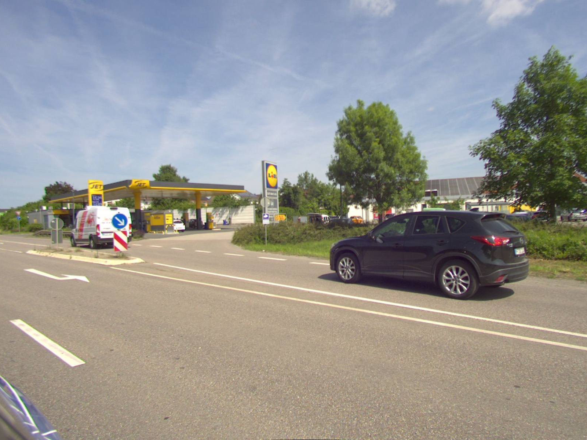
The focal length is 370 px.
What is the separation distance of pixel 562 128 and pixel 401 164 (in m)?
7.75

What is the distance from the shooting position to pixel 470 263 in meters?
6.43

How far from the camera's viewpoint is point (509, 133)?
61.3ft

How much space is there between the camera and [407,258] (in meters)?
7.35

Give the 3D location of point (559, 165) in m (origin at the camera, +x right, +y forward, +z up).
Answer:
(12.76, 17.01, 2.55)

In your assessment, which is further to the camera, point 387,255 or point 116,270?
point 116,270

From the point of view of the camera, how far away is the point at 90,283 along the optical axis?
31.5 ft

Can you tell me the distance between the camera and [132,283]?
9640mm

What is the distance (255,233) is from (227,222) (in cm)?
4505

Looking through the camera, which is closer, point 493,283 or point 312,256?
point 493,283

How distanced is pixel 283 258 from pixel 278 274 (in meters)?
4.99

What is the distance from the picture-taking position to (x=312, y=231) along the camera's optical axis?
2129cm

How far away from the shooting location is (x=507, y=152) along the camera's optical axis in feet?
63.7

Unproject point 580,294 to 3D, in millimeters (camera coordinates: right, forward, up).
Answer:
(5370, 6630, -1361)

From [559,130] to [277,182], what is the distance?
19192 mm

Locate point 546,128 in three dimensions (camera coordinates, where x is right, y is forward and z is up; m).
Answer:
(12.54, 17.61, 4.43)

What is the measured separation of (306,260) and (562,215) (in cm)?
1276

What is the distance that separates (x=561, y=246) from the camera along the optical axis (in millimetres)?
5777

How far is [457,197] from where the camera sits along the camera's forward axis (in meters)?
63.3

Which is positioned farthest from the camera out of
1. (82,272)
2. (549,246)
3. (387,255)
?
(82,272)

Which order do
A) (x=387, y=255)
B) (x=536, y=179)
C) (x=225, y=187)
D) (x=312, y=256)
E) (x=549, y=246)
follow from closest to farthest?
(x=549, y=246) < (x=387, y=255) < (x=312, y=256) < (x=536, y=179) < (x=225, y=187)

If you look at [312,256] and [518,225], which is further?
[312,256]

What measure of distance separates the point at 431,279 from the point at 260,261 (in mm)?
8491
